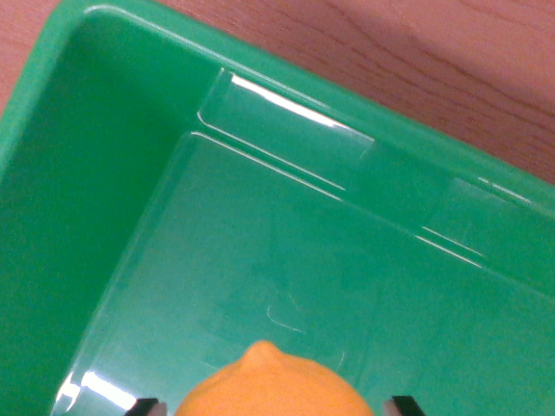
- the green plastic bin located at [111, 166] z distance from camera: 12 in.
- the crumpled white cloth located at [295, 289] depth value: Can't see any crumpled white cloth.
